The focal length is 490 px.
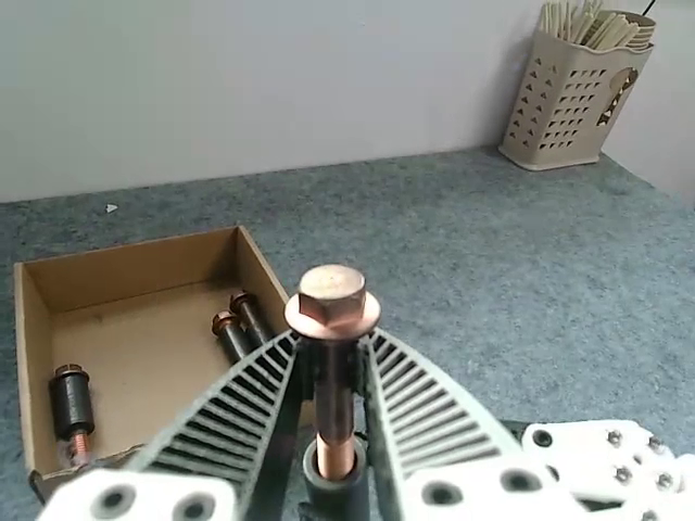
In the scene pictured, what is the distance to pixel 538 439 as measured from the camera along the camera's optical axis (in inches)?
5.65

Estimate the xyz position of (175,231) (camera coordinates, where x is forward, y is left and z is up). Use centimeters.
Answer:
(44.2, 15.5, 2.6)

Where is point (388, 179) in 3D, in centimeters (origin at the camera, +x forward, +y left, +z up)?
(57.7, -4.8, 9.5)

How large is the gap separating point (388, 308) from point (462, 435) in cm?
31.7

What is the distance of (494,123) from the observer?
66.7 centimetres

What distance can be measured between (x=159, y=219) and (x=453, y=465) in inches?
16.62

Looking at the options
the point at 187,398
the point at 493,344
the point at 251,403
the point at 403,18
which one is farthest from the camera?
the point at 403,18

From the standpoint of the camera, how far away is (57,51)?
0.387 m

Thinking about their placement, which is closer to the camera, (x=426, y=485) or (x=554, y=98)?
(x=426, y=485)

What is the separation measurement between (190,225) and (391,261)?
188 mm

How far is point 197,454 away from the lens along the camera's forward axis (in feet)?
0.279

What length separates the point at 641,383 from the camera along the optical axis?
0.381 meters

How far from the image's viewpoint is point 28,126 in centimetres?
41.1

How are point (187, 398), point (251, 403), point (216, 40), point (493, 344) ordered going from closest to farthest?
1. point (251, 403)
2. point (187, 398)
3. point (493, 344)
4. point (216, 40)

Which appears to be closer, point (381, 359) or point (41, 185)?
point (381, 359)

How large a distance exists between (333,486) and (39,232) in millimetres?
389

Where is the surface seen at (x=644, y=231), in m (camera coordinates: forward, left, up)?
(0.570, -0.344, 0.033)

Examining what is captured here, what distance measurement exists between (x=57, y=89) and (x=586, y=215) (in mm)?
557

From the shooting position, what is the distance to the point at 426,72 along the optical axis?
1.846 ft

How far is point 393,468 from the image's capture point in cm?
8.0

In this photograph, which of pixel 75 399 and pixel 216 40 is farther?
pixel 216 40

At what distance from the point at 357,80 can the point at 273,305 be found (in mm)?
298

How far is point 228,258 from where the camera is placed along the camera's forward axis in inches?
15.40
